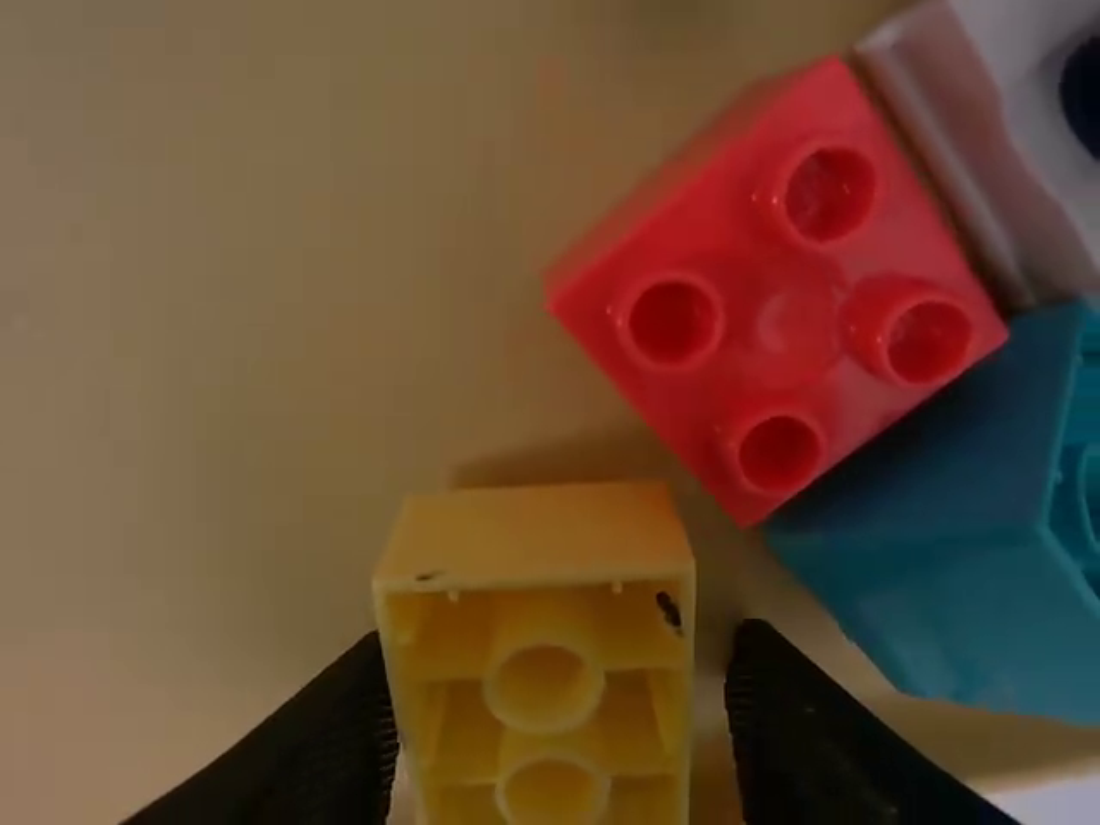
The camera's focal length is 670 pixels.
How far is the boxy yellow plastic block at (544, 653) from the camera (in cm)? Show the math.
Actual size ≈ 3.3 cm
Edges: (384, 653), (693, 653)
Apparent size = 693 − 384 = 309 px
Depth = focal length × actual size / apparent size = 670 × 3.3 / 309 = 7.2 cm
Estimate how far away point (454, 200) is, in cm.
7.6
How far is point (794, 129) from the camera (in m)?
0.057
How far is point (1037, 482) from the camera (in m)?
0.060
